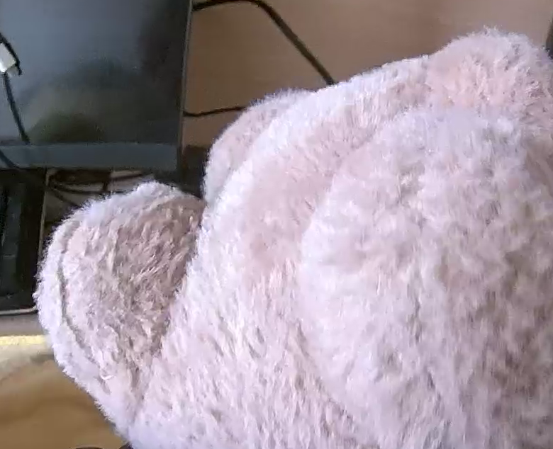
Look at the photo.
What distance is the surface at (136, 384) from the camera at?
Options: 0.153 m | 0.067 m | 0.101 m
0.101 m
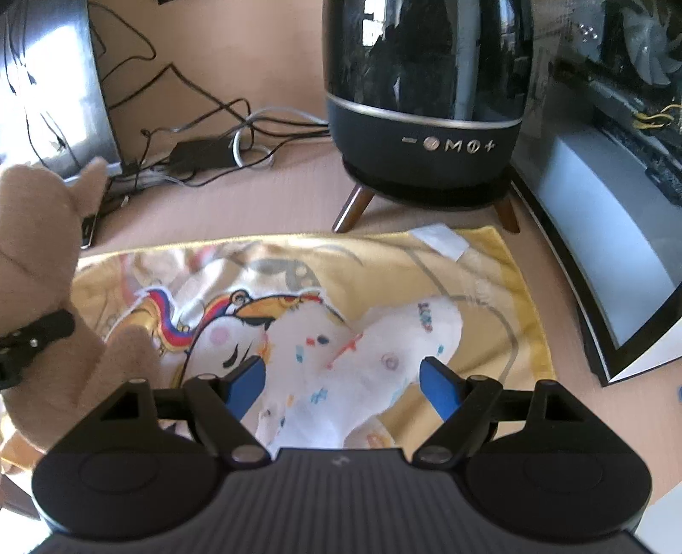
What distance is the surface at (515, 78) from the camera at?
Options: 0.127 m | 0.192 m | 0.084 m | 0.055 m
0.192 m
